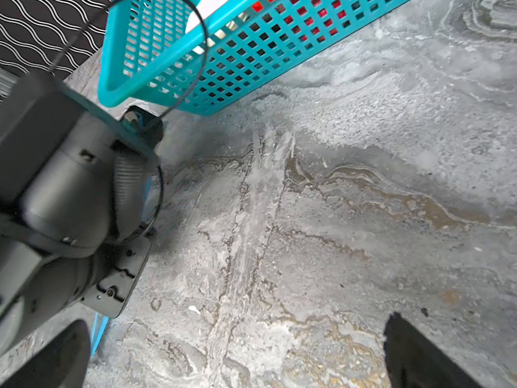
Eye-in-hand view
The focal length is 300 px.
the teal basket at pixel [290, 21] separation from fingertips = 20.1 cm
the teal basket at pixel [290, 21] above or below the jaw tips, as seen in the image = above
